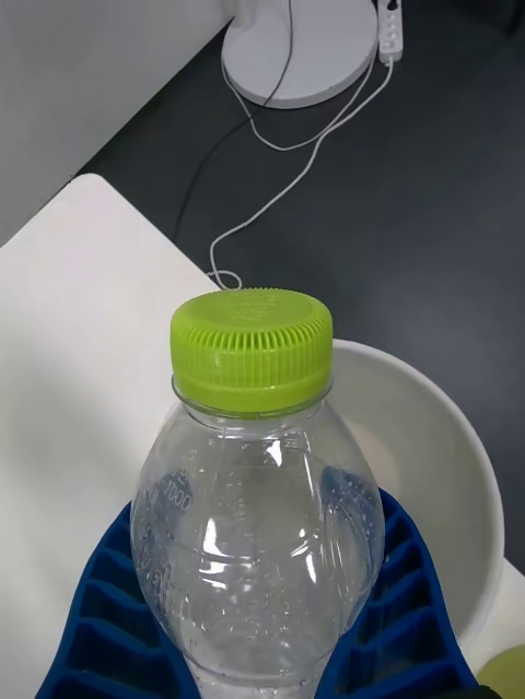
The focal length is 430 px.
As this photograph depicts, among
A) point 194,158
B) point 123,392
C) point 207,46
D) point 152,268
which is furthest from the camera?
point 207,46

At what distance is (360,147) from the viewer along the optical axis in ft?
4.734

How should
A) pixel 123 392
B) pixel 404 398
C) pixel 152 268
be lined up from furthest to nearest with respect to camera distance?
pixel 152 268 → pixel 123 392 → pixel 404 398

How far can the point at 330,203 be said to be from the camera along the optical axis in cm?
140.6

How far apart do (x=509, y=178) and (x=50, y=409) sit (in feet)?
4.638

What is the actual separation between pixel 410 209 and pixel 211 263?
65.9 centimetres

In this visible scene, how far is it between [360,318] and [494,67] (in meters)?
0.999

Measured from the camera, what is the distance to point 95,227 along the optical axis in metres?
0.630

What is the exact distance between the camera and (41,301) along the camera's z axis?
61.5 centimetres

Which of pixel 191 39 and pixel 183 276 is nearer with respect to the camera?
pixel 183 276

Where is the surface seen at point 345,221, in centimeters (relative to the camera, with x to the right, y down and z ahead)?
(27.8, -42.5, 137.7)

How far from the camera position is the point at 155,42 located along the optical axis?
1.545 meters

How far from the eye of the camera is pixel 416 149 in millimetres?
1398

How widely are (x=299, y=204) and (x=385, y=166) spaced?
307 mm

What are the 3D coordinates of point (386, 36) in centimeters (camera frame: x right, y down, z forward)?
(45.1, -111.5, 149.1)

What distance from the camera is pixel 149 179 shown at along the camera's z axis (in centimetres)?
159.2

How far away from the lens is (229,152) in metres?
1.551

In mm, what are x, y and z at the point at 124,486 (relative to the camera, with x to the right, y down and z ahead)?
(-162, 162, 518)

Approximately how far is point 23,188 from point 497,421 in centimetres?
171.3

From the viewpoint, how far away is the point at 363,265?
1323mm

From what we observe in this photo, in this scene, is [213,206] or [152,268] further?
[213,206]

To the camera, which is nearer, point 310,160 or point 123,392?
point 123,392

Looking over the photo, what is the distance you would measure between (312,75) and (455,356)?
1.103m
